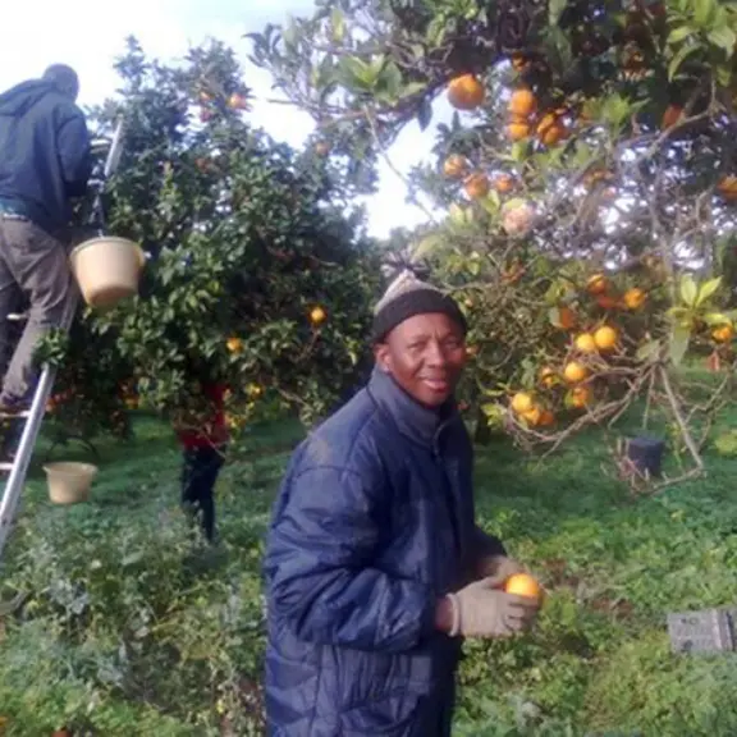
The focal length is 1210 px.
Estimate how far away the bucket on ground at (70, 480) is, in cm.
582.8
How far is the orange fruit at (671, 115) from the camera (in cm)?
223.0
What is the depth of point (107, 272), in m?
4.54
